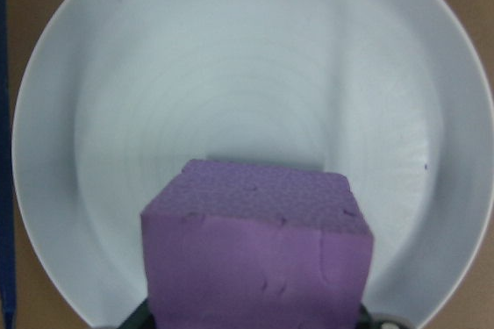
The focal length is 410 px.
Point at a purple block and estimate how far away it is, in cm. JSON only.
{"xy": [256, 278], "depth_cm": 11.5}
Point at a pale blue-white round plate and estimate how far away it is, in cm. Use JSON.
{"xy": [196, 67], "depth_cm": 16.9}
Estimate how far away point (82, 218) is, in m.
0.18
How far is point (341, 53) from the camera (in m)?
0.16
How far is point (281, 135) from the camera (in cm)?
16.9
